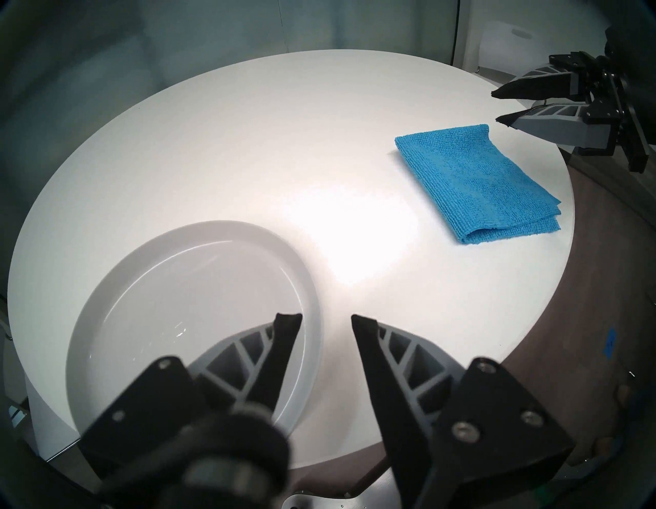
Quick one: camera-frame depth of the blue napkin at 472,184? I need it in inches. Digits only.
8.6
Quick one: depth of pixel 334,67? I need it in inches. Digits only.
20.3
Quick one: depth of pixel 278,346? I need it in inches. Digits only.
3.7
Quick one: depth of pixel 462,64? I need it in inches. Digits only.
59.5
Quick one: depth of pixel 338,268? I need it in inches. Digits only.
7.3
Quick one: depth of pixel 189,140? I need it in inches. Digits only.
13.8
